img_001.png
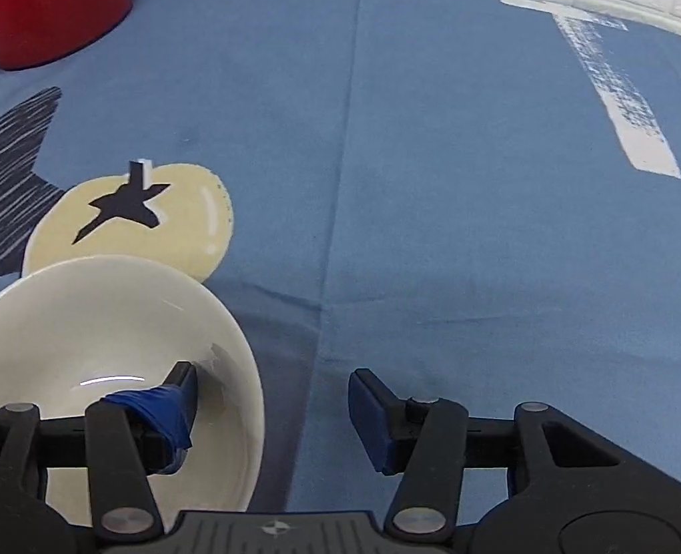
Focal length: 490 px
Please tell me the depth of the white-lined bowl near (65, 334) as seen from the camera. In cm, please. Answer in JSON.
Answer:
{"value_cm": 13.6}
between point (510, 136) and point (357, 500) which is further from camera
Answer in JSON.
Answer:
{"value": "point (510, 136)"}
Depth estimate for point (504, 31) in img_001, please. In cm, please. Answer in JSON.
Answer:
{"value_cm": 31.7}
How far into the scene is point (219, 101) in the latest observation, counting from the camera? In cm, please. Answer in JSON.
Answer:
{"value_cm": 27.0}
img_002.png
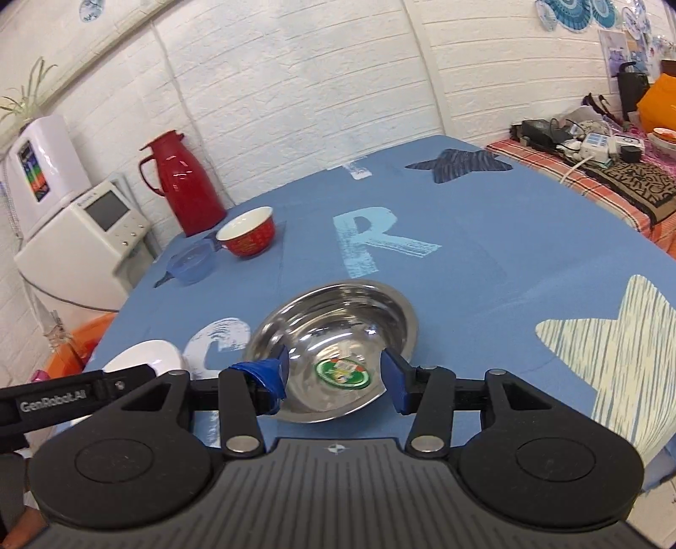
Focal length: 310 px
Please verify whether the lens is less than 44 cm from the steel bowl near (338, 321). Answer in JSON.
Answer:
{"value": true}
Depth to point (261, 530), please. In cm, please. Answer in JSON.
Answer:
{"value_cm": 3.3}
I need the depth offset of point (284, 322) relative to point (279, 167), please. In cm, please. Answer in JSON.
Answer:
{"value_cm": -56.6}
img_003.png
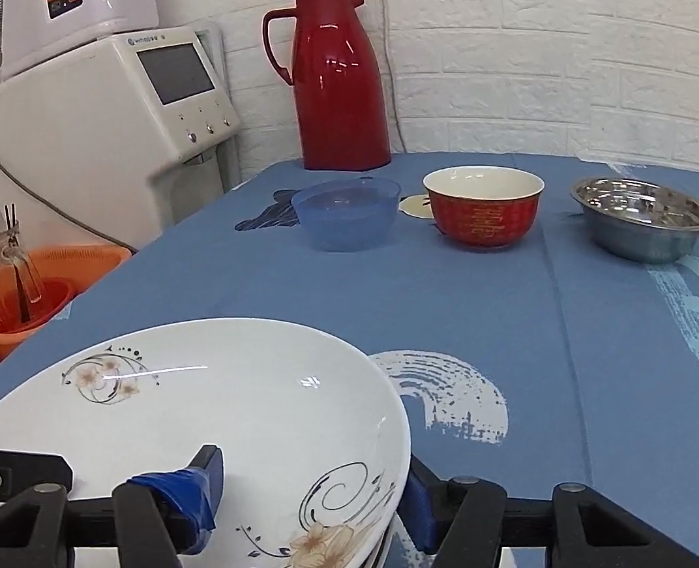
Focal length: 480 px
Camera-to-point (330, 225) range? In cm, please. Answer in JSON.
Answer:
{"value_cm": 41.9}
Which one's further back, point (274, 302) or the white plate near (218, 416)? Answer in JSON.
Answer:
{"value": "point (274, 302)"}
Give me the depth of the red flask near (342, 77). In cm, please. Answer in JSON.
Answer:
{"value_cm": 67.0}
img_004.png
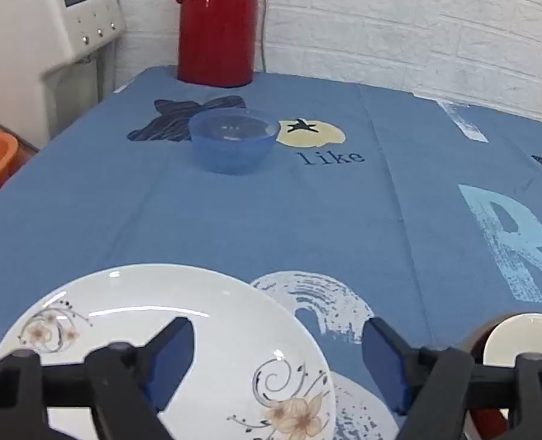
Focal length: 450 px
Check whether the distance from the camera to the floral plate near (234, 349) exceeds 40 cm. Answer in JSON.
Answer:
{"value": false}
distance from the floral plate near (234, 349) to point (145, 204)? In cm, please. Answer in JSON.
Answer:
{"value_cm": 20.7}
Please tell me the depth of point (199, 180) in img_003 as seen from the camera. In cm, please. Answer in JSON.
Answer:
{"value_cm": 81.7}
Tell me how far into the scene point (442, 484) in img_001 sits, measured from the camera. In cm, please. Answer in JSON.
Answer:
{"value_cm": 6.9}
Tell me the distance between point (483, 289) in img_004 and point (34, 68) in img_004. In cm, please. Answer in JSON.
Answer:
{"value_cm": 69.2}
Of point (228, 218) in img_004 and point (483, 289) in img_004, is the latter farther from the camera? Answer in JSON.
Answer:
{"value": false}
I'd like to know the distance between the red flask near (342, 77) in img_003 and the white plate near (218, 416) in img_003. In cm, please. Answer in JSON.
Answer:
{"value_cm": 60.6}
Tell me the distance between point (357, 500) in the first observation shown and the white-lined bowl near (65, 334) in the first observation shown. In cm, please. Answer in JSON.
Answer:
{"value_cm": 10.9}
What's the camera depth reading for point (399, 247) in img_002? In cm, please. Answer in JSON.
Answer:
{"value_cm": 39.9}
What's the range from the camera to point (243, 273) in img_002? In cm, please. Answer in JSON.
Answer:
{"value_cm": 49.3}
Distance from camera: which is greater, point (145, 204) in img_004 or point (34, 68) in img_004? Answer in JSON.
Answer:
{"value": "point (34, 68) in img_004"}
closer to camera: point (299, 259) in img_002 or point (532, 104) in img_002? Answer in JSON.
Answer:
{"value": "point (299, 259) in img_002"}
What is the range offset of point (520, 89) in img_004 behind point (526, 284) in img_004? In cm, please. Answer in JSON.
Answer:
{"value_cm": 43.1}
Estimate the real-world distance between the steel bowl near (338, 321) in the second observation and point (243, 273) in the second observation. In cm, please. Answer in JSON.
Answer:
{"value_cm": 25.4}
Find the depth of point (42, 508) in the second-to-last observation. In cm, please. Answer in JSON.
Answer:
{"value_cm": 6.7}
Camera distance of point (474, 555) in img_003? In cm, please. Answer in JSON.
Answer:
{"value_cm": 6.3}
